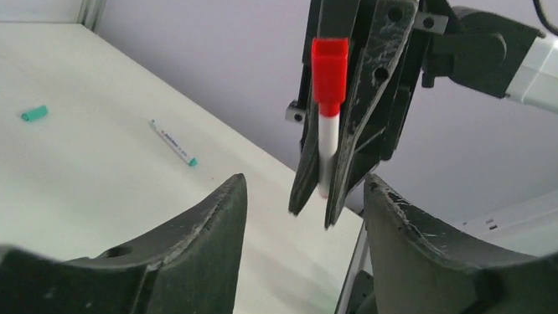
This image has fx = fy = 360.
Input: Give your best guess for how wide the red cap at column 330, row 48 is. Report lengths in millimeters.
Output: 13 mm
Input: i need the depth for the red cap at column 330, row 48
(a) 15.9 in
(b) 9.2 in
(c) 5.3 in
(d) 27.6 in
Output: (c) 5.3 in
